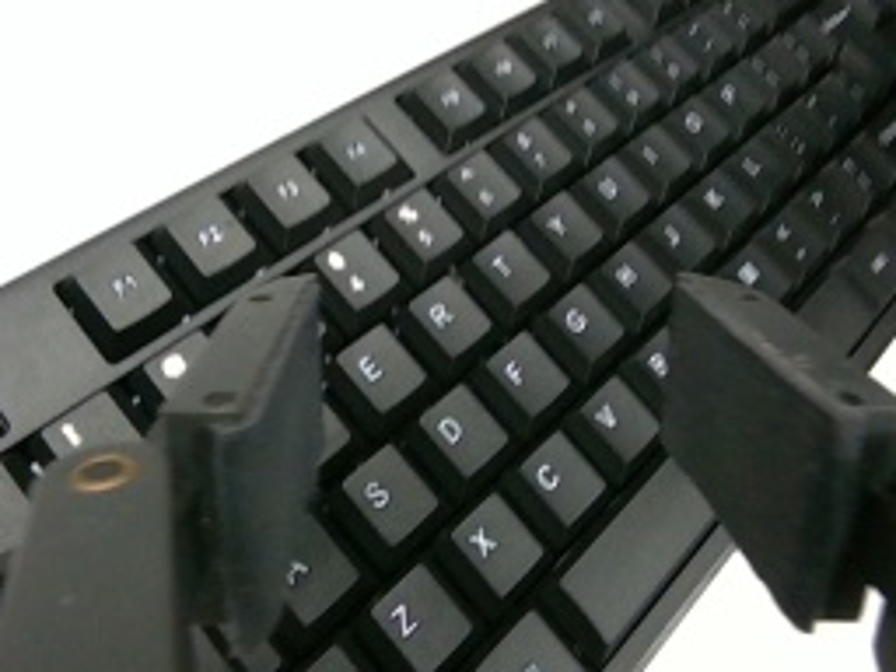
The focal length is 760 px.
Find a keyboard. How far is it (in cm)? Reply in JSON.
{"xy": [740, 117], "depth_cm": 20.4}
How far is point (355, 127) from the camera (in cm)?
16.8
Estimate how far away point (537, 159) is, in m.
0.177
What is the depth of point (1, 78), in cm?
17.7
